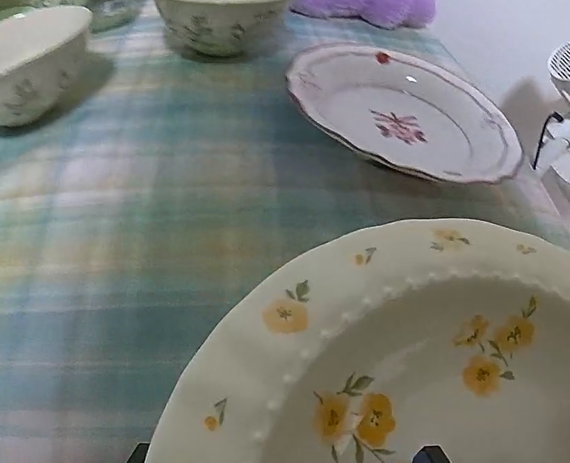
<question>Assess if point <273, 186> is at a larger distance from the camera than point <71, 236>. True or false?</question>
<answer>True</answer>
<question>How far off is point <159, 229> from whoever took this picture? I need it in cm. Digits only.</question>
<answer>22.6</answer>
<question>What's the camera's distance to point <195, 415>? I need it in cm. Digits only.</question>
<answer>9.2</answer>
